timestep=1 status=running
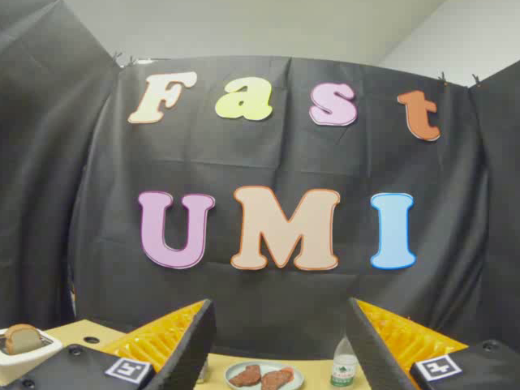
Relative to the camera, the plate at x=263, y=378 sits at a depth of 548 millimeters.
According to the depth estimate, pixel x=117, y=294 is 883 millimeters from the camera.
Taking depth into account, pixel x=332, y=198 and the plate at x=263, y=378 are 692 millimeters apart.
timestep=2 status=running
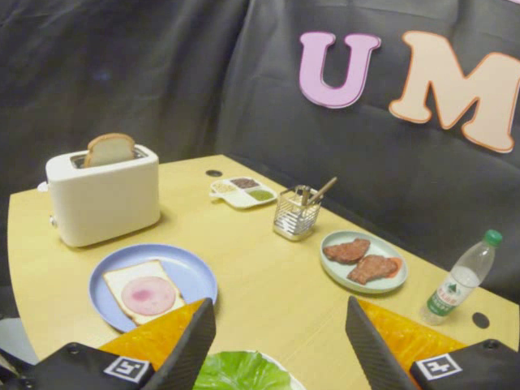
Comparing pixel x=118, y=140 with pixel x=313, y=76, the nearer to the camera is pixel x=118, y=140.
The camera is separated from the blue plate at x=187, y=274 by 431 millimeters.
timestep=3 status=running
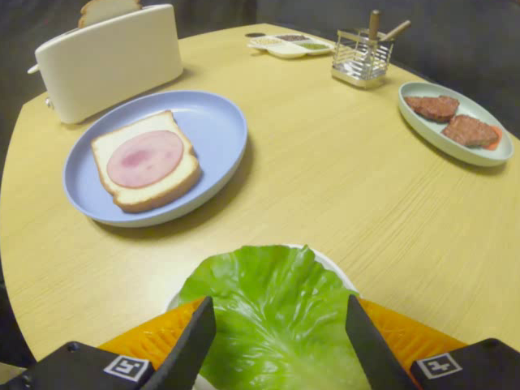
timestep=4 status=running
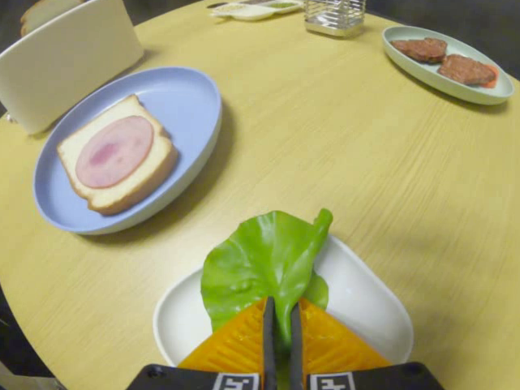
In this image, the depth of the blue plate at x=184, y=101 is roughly 253 millimeters.
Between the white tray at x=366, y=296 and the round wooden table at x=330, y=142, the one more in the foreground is the white tray.
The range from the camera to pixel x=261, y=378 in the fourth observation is 68 millimeters.
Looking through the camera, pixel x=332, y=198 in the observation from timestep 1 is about 894 millimeters away.
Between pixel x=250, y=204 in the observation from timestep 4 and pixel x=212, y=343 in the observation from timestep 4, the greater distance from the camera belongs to pixel x=250, y=204 in the observation from timestep 4.
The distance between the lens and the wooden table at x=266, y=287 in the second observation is 455 millimeters.
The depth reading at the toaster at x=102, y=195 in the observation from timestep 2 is 419 millimeters.
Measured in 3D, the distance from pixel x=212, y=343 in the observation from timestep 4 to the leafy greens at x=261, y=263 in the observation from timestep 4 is 64 millimeters.
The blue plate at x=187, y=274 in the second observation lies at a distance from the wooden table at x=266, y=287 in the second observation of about 143 millimeters.
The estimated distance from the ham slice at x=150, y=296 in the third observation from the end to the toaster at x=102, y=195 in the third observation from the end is 218 millimeters.
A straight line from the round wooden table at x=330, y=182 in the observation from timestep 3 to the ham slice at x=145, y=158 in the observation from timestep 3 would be 188 millimeters long.
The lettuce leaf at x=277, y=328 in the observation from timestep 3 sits 131 millimeters from the camera.
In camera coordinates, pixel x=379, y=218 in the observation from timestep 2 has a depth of 760 millimeters.
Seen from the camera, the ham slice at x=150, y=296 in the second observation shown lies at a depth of 347 millimeters.
